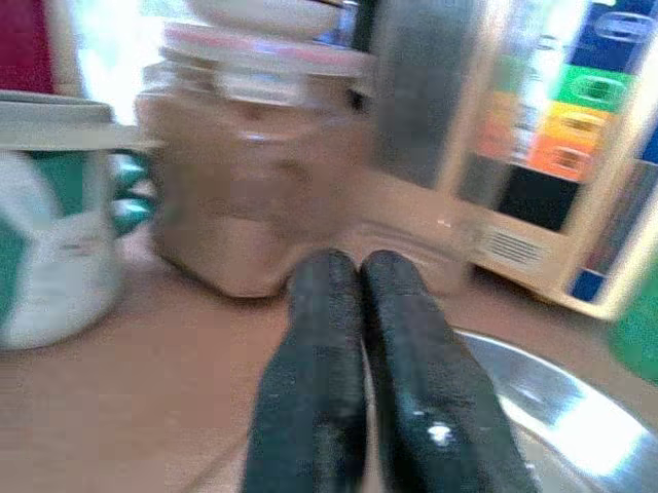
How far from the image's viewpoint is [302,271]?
0.087 m

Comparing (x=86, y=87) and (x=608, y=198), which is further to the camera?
(x=86, y=87)

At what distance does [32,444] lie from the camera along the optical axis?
0.537 ft

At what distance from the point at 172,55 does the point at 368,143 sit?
110 millimetres

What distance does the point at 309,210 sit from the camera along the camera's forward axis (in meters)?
0.239

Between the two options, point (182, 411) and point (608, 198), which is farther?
point (608, 198)

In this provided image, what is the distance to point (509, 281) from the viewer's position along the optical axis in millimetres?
321

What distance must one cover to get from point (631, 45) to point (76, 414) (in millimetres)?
319

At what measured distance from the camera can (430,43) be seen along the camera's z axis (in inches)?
8.26

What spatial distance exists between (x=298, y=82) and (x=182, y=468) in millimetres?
179

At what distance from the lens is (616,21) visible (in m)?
0.213

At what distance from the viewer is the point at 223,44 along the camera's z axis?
0.640 feet

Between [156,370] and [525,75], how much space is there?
0.855 feet

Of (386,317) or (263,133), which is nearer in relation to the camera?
(386,317)

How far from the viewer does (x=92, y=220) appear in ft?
0.613

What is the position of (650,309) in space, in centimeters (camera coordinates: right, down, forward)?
(19.2, 3.8, 24.4)

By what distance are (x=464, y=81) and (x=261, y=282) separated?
0.156 meters

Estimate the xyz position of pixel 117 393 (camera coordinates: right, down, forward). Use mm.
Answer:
(-96, 67, 190)

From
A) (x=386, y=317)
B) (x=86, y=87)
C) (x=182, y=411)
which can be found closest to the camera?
(x=386, y=317)

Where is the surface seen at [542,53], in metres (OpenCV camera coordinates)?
(0.122, -0.110, 0.235)

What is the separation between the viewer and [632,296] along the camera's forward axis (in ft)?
0.821

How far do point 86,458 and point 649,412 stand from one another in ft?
0.918

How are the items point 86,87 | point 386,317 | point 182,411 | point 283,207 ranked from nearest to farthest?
point 386,317
point 182,411
point 283,207
point 86,87
